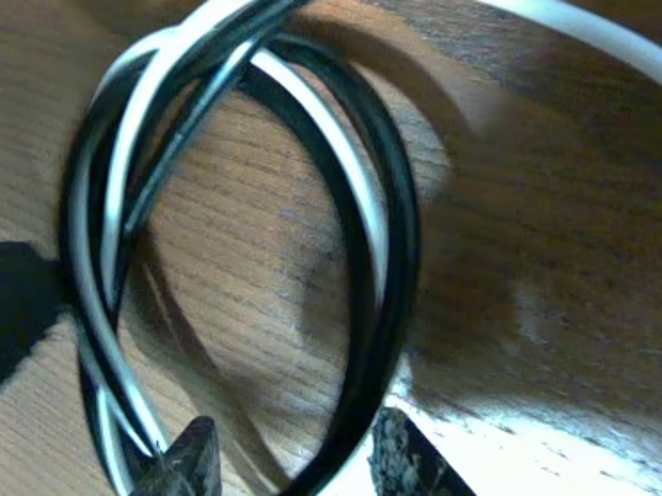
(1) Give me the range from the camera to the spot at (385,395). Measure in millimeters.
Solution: About 104 mm
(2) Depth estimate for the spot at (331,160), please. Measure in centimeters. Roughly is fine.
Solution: About 10 cm
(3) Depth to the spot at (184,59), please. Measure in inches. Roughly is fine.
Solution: About 4 in
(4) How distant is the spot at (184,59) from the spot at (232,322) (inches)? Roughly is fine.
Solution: About 2 in
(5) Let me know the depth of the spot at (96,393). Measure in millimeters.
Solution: About 122 mm
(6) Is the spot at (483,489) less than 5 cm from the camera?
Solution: No
